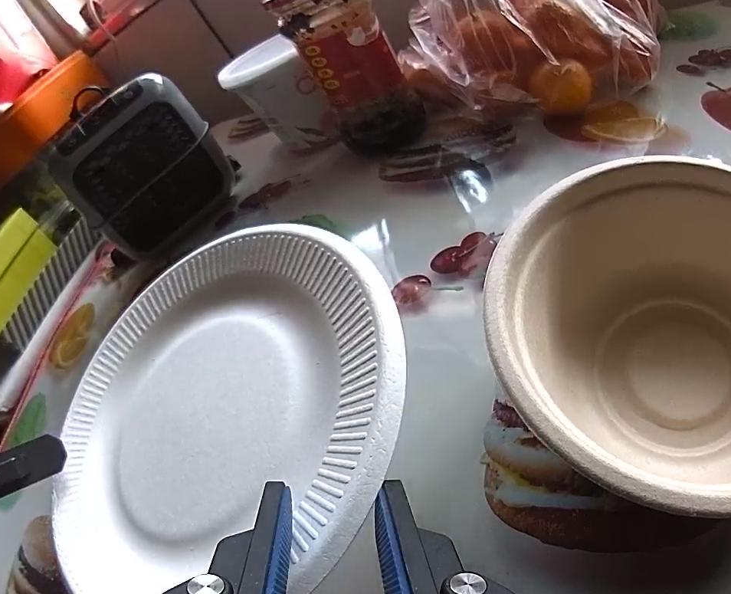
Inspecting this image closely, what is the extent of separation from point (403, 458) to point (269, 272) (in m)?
0.092

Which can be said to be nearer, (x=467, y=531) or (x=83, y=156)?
(x=467, y=531)

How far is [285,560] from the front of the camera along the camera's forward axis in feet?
0.296

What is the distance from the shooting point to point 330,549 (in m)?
0.110

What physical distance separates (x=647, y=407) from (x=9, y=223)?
2.059ft

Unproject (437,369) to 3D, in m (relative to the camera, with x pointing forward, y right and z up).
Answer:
(0.188, 0.029, -0.029)

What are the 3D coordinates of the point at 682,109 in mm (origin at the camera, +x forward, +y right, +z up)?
(239, 205, 130)

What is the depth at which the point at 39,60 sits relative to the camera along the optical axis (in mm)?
516

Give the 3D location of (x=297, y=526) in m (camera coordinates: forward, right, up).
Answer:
(0.120, -0.018, -0.064)

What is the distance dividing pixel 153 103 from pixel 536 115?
10.46 inches

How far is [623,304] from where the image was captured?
0.543ft

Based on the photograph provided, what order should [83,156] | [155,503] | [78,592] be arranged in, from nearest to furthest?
[78,592], [155,503], [83,156]

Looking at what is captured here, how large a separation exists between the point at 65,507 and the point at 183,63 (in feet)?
2.015

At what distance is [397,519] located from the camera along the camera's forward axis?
0.321 ft

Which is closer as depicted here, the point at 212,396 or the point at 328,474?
the point at 328,474

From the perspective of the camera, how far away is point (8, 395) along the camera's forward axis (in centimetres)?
39.7

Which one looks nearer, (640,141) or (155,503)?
(155,503)

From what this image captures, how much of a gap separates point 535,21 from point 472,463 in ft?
0.867

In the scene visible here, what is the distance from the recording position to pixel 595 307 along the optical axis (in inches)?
6.49

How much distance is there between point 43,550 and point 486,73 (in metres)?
0.420

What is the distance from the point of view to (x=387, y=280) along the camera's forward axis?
0.775 ft

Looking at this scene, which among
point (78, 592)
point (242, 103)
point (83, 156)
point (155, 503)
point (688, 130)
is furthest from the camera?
point (242, 103)

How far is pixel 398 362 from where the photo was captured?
0.133 meters
